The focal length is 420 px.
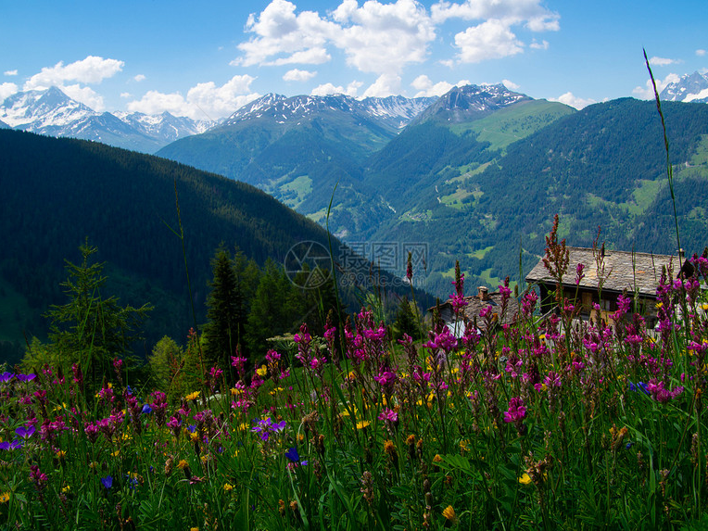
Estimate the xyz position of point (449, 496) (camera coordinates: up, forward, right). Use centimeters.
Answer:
(-89, 161, 37)

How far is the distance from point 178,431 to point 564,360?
2197 mm

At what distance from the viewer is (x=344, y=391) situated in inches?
105

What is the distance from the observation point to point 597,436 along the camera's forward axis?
5.92 ft

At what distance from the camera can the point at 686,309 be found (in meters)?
2.04

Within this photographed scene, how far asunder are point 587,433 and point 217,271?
29.5 metres

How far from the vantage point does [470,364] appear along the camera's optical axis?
2436mm

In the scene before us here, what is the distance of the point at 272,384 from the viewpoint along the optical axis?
3.13 metres

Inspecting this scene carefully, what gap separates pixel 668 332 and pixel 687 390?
260mm

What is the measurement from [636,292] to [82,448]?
3.24 m

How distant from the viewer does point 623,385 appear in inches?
82.9

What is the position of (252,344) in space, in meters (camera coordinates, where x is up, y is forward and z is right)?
(-7.29, 38.83, -9.32)

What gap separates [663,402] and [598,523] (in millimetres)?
428

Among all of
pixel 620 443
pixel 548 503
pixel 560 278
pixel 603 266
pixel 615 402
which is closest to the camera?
pixel 620 443

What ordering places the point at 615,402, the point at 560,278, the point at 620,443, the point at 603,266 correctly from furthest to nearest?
the point at 603,266
the point at 560,278
the point at 615,402
the point at 620,443

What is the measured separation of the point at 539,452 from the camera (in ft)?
5.57

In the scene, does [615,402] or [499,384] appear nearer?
[615,402]

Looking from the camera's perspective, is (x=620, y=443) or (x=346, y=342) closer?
(x=620, y=443)

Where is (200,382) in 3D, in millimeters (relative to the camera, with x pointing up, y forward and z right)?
(-692, 2493, -904)

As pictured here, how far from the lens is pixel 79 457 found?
2.26 meters

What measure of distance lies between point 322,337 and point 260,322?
3953 cm

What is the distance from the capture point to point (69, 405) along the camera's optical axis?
2.78m

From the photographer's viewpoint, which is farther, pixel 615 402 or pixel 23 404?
pixel 23 404
